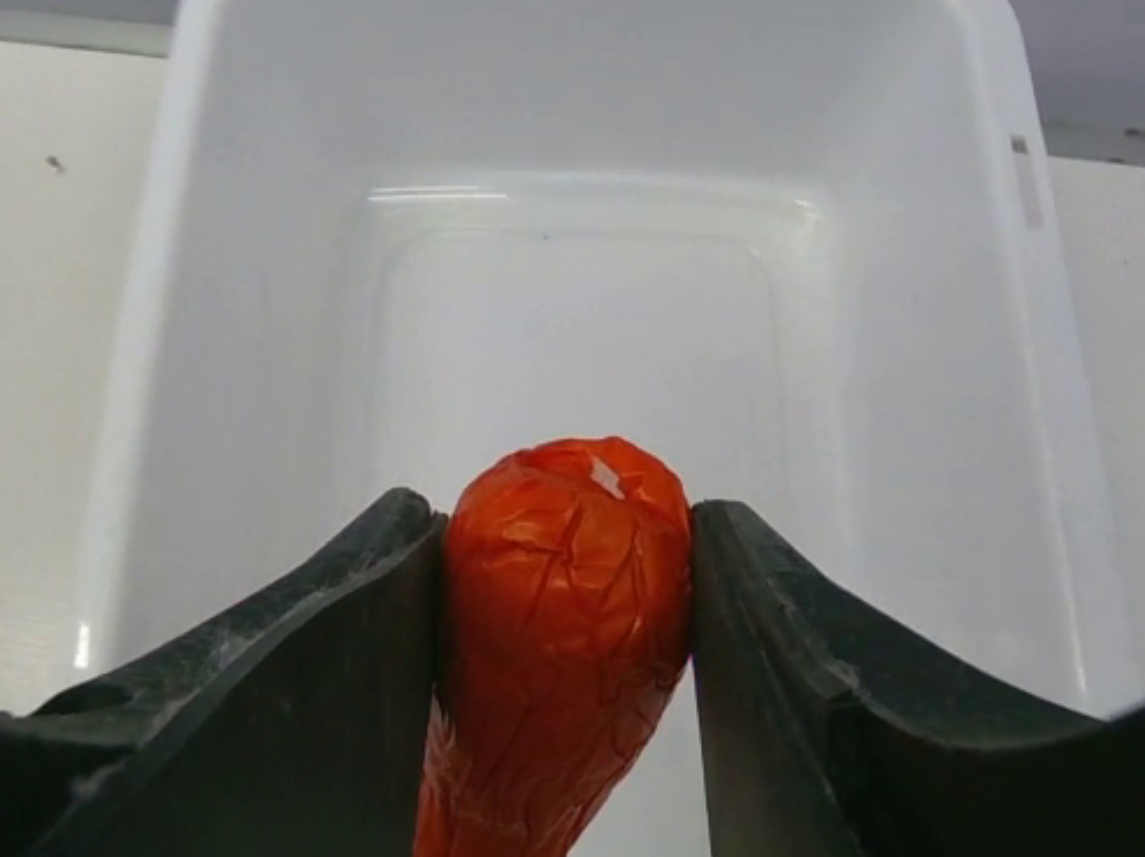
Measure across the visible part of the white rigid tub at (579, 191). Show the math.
True span ≈ 31.6 cm
Edges: (128, 290), (1074, 331)
Span in the image = sqrt((1074 - 128)^2 + (331 - 290)^2) = 947 px
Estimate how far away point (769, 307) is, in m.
0.495
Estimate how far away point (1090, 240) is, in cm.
51.9
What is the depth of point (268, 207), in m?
0.420
